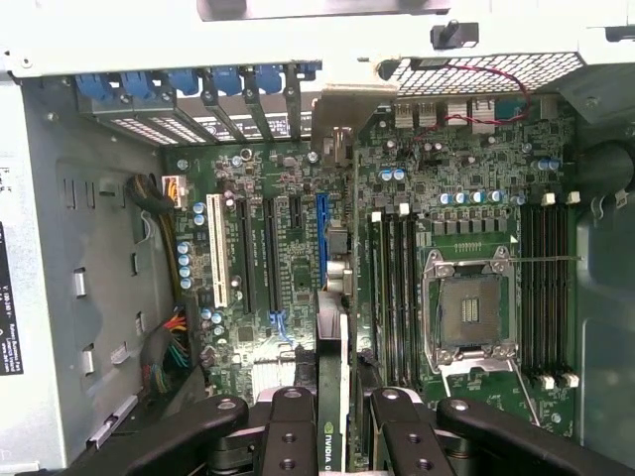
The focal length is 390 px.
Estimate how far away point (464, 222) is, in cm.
30.6
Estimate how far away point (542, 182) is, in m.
0.311
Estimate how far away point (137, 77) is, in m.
0.176
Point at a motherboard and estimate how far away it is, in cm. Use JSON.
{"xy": [452, 213], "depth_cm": 31.0}
